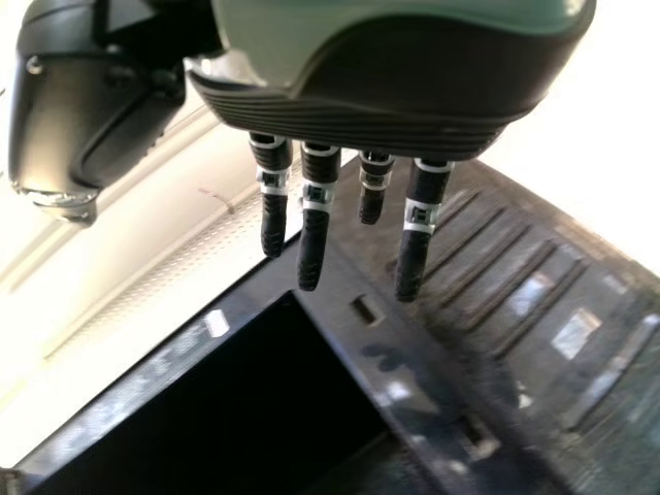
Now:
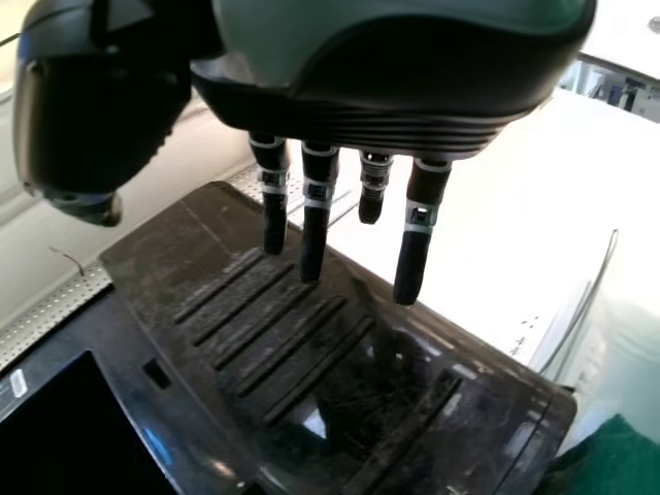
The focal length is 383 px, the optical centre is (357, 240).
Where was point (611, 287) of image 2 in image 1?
out of view
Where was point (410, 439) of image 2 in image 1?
[619, 374]
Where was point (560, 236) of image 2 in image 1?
out of view
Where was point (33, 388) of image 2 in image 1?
[235, 327]
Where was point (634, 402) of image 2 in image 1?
out of view
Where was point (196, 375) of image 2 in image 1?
[421, 313]
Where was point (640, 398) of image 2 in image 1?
out of view
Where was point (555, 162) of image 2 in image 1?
out of view
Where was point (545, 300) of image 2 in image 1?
out of view
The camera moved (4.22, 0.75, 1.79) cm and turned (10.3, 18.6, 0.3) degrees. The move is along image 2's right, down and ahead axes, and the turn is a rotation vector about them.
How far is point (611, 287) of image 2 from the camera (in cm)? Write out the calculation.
Match in image 1: out of view, so can't triangulate
Depth by eye ≈ 58.1 cm
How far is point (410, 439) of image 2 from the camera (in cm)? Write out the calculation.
Match in image 1: (619, 374)
Lens distortion: too large to triangulate
Depth by eye ≈ 12.7 cm
